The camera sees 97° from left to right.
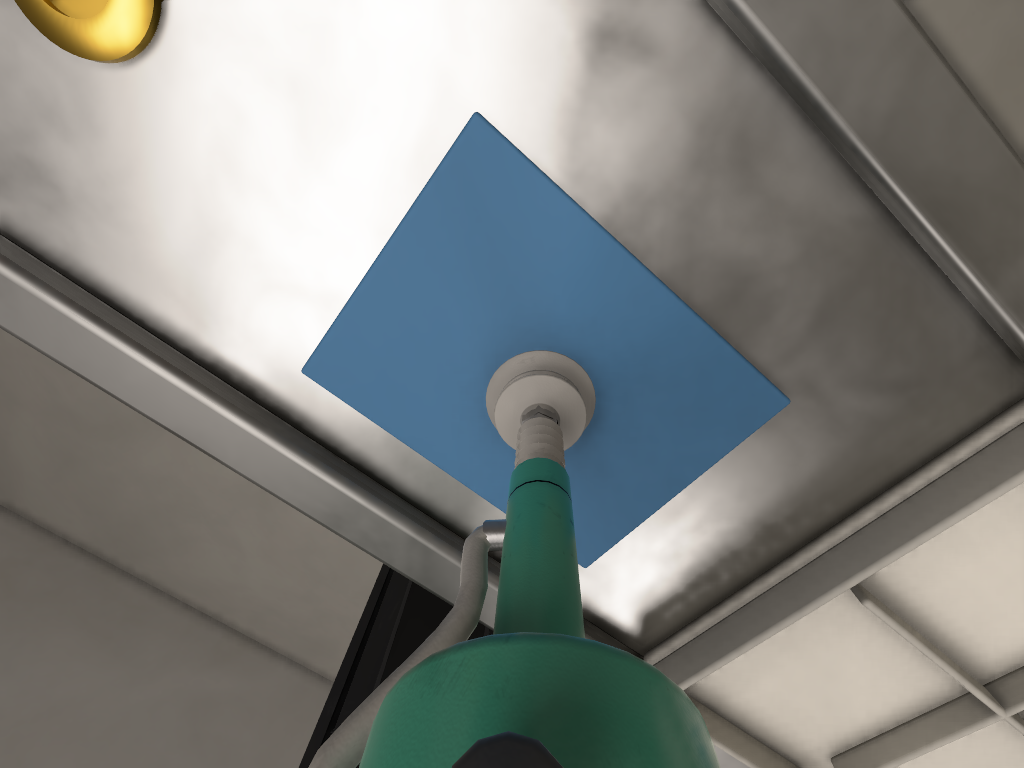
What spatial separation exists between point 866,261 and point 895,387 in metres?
0.054

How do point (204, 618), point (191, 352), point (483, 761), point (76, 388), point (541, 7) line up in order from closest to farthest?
1. point (483, 761)
2. point (541, 7)
3. point (191, 352)
4. point (76, 388)
5. point (204, 618)

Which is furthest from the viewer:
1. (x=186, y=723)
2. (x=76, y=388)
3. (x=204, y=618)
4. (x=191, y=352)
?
(x=204, y=618)

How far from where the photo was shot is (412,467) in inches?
8.07

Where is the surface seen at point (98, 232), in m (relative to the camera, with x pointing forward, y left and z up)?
(0.170, 0.156, 0.057)

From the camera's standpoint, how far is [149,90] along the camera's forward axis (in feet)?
0.494

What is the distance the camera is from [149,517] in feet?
4.431

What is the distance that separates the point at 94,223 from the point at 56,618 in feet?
5.647

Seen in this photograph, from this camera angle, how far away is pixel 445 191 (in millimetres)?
155

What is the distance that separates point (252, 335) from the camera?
0.183 meters

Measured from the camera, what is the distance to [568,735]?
0.162 ft

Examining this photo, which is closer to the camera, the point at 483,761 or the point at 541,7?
the point at 483,761

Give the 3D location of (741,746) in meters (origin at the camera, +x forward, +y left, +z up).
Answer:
(0.238, -0.121, -0.191)

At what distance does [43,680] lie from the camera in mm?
1165

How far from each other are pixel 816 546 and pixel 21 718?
1.764 meters

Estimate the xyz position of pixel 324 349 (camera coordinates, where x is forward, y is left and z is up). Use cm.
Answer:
(18.1, 7.5, 1.4)

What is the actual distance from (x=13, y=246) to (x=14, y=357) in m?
1.472

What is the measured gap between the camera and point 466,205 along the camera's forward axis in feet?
0.514

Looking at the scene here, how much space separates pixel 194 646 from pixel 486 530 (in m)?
1.824

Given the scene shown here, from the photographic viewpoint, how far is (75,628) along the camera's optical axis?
127.4 centimetres

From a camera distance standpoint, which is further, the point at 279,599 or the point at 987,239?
the point at 279,599

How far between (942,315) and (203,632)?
1.929 m

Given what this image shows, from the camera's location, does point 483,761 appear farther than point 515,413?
No
